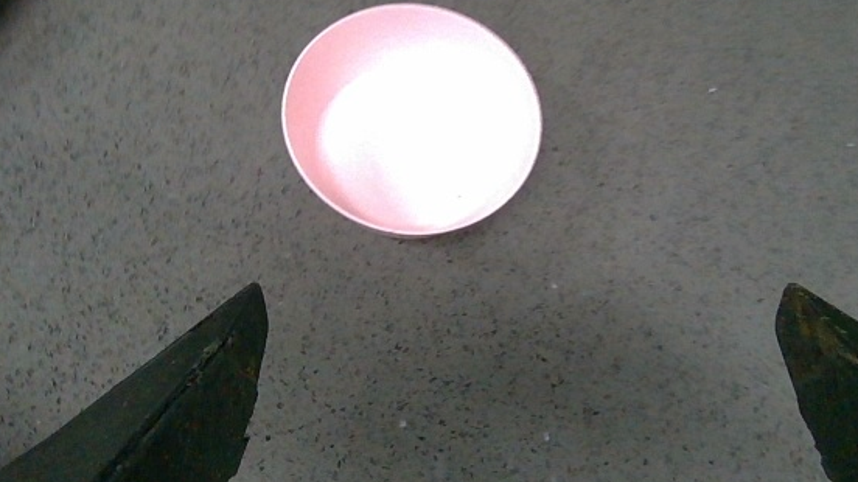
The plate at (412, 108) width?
11.9 cm

